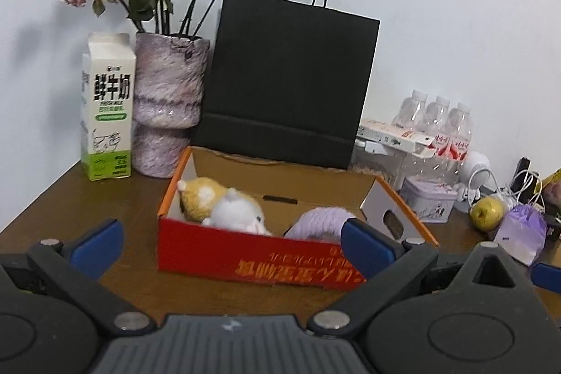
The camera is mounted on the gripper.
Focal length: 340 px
Question: Is the breadth of the black paper bag smaller than 20 centimeters?
Answer: no

Question: what is distance between the black paper bag seen at 286,84 and the purple plush seen at 319,223
Roughly is fine.
Answer: approx. 25 centimeters

Question: What's the camera's distance to the cardboard box seen at 286,190? Roughly is fine.
Answer: approx. 57 centimeters

Question: Estimate the true distance between the cardboard box seen at 286,190 and the milk carton seen at 108,62. Roughly is fine.
Answer: approx. 35 centimeters

